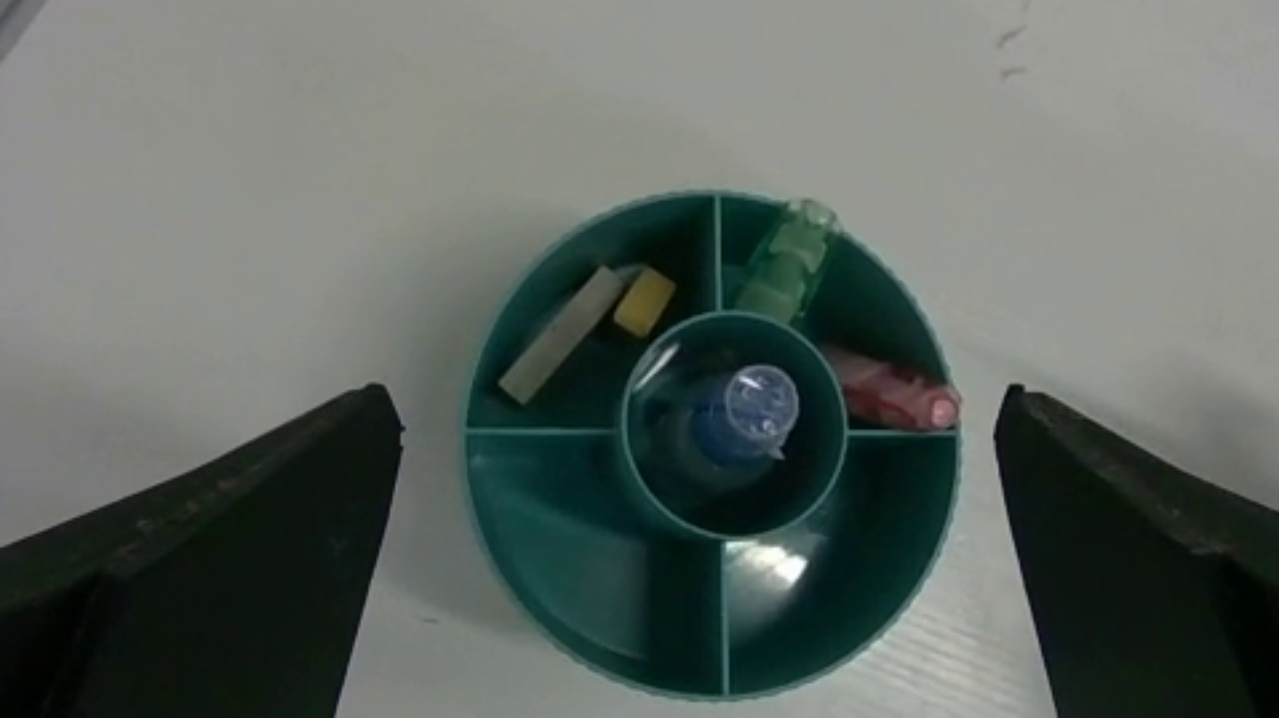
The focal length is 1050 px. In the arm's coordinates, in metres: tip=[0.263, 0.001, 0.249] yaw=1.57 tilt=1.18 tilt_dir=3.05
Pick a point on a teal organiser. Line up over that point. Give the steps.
Teal organiser: at (548, 524)
Going straight down, the gripper lands at: (570, 527)
Offset right in the image ≈ -0.008 m
Offset up in the image ≈ 0.001 m
Image right, in the arm's axes = (cos(yaw), sin(yaw)) = (cos(1.57), sin(1.57)) = (0.001, 1.000)
Image up, in the arm's axes = (-sin(yaw), cos(yaw)) = (-1.000, 0.001)
Move = offset right * image right + offset up * image up = -0.008 * (0.001, 1.000) + 0.001 * (-1.000, 0.001) = (-0.001, -0.008) m
Goal = tip + move = (0.263, 0.001) + (-0.001, -0.008) = (0.262, -0.007) m
Distance to move = sqrt((-0.001)^2 + (-0.008)^2) = 0.008 m
Lined up before moving (within 0.02 m)? 0.008 < 0.02, so yes
